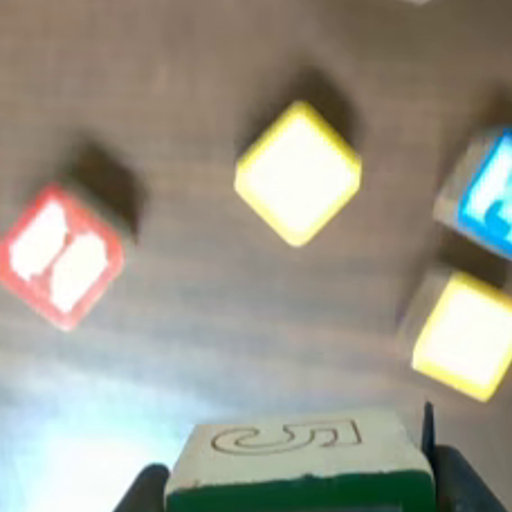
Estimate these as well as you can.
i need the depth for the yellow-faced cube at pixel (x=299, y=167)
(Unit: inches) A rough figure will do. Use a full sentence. The z-distance from the camera to the yellow-faced cube at pixel (x=299, y=167) is 9 in.
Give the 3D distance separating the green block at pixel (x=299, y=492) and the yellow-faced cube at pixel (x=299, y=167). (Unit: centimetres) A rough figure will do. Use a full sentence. Measured point to point, the green block at pixel (x=299, y=492) and the yellow-faced cube at pixel (x=299, y=167) are 16 cm apart.
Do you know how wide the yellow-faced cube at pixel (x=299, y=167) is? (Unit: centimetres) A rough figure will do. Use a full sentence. Measured across, the yellow-faced cube at pixel (x=299, y=167) comes to 4 cm.
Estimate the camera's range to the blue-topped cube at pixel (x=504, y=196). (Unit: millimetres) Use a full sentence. The distance between the lens and the blue-topped cube at pixel (x=504, y=196) is 232 mm.
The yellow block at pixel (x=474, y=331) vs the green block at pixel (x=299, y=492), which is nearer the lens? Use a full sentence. Of the yellow block at pixel (x=474, y=331) and the green block at pixel (x=299, y=492), the shallower in depth is the green block.
